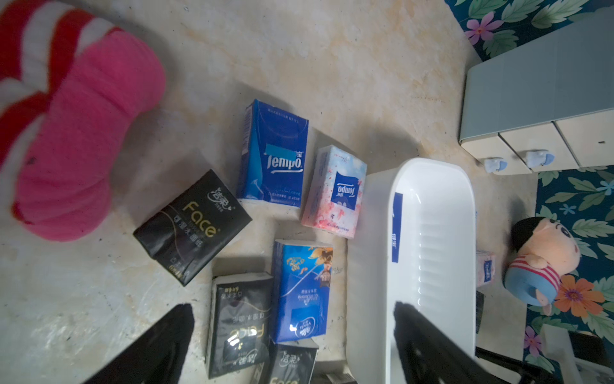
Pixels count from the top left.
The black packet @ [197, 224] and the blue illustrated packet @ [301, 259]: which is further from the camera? the blue illustrated packet
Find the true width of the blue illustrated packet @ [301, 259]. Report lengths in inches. 2.0 in
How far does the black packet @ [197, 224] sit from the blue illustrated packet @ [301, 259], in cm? 8.6 cm
